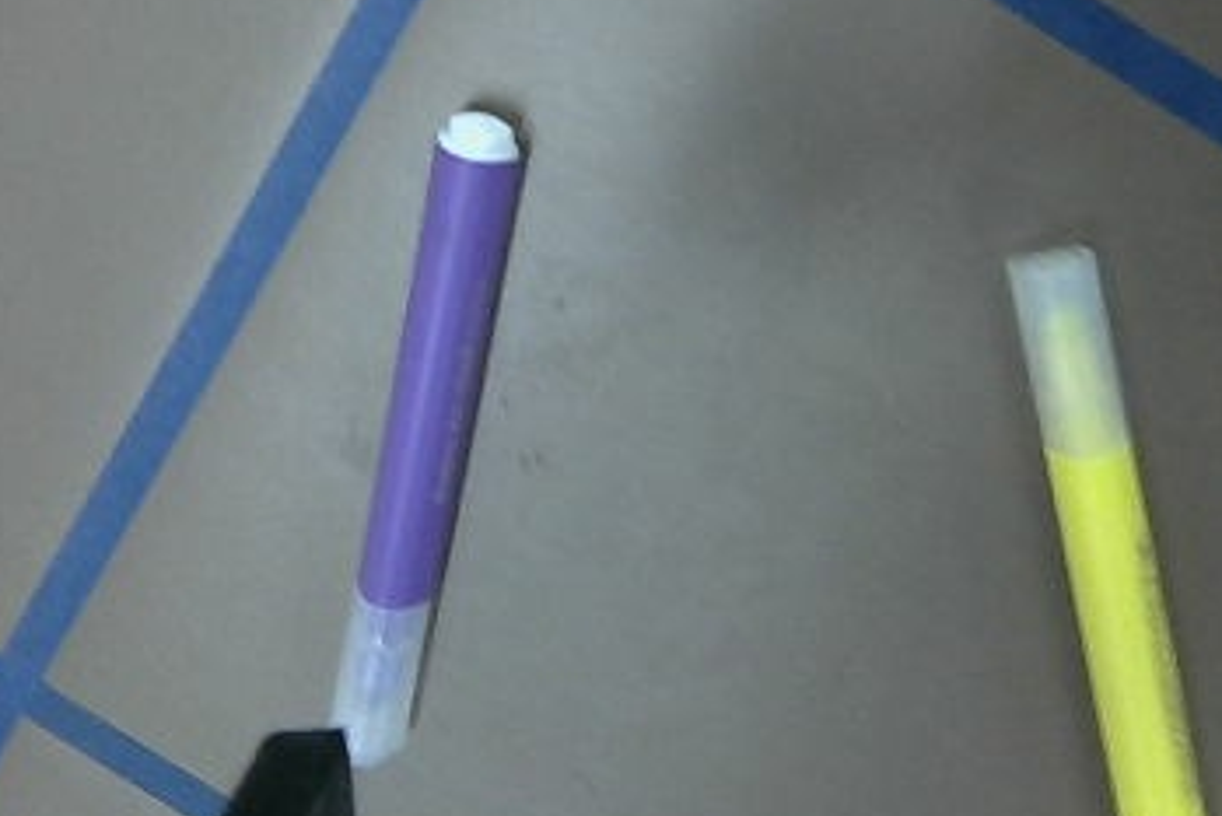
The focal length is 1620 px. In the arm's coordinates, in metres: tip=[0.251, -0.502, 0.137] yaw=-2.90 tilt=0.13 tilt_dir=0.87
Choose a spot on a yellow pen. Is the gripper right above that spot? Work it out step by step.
Yellow pen: at (1059, 281)
Going straight down, the gripper lands at: (865, 329)
Offset right in the picture ≈ 0.036 m
Offset up in the picture ≈ 0.011 m
Picture right, in the arm's axes = (cos(yaw), sin(yaw)) = (cos(-2.90), sin(-2.90)) = (-0.971, -0.239)
Picture up, in the arm's axes = (-sin(yaw), cos(yaw)) = (0.239, -0.971)
Move = offset right · picture right + offset up · picture up = 0.036 · (-0.971, -0.239) + 0.011 · (0.239, -0.971) = (-0.032, -0.019) m
Goal = tip + move = (0.251, -0.502) + (-0.032, -0.019) = (0.219, -0.521) m
Distance to move = √((-0.032)² + (-0.019)²) = 0.037 m
Lined up (within 0.02 m)? 0.037 ≥ 0.02, so no
